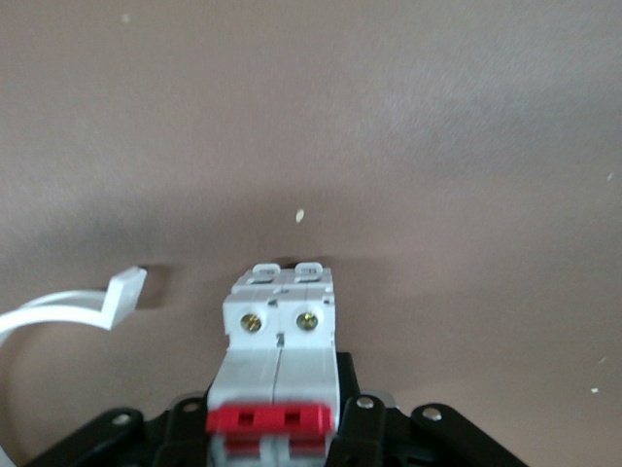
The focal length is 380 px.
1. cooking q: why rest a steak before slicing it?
Resting lets the meat hold on to more of its juices when it's cut.
2. Need to know the nearer one: the breaker @ (279, 364) or the spot at pixel (578, 232).
the breaker @ (279, 364)
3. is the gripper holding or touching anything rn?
It looks to be holding a white circuit breaker with a red switch between its black fingers.
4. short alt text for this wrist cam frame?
Circuit breaker at a black gripper
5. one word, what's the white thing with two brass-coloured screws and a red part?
Breaker
